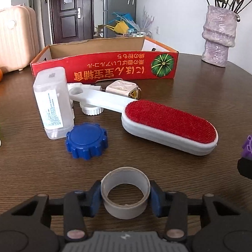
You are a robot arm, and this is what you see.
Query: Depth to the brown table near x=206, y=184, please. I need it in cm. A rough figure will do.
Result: 18 centimeters
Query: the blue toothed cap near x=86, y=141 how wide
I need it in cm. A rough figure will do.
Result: 5 centimeters
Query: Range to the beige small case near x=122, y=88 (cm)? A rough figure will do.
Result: 27 centimeters
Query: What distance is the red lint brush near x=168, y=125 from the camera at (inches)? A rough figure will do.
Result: 8 inches
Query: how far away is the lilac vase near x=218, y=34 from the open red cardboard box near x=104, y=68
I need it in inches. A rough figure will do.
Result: 18 inches
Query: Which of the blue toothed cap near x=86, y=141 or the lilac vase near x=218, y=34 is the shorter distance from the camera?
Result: The blue toothed cap
